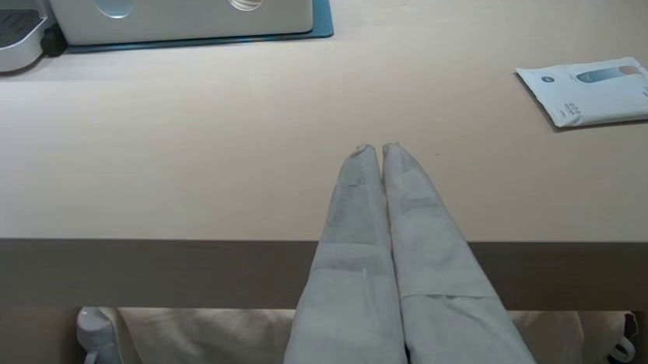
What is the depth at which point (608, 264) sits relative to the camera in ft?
1.195

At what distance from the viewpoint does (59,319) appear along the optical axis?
68.1cm

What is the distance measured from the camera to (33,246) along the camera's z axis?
1.245 feet

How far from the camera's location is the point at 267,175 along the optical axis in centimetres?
41.2

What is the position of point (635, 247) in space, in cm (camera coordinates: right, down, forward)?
(21.9, 4.7, 35.0)

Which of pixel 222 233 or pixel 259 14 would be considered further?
pixel 259 14

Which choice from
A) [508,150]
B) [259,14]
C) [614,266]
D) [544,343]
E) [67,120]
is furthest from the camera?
[544,343]

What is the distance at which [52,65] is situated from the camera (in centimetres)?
55.4

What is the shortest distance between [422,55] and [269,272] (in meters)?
0.296

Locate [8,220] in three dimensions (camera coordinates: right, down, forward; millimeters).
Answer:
(-241, 30, 388)

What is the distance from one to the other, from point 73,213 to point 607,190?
1.349ft

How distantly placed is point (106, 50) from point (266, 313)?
0.383 metres

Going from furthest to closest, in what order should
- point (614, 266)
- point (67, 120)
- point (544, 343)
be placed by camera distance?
point (544, 343) → point (67, 120) → point (614, 266)

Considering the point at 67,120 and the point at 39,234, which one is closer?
the point at 39,234

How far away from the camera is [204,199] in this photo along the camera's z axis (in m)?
0.395

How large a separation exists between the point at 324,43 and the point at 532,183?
0.285 m

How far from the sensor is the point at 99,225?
0.378 meters

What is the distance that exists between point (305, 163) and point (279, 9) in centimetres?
22.4

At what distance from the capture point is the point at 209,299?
0.420 m

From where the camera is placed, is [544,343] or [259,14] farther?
[544,343]

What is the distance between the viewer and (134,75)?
534 millimetres

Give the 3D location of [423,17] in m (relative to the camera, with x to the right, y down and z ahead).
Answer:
(0.118, -0.197, 0.608)

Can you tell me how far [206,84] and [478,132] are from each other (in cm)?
27.1
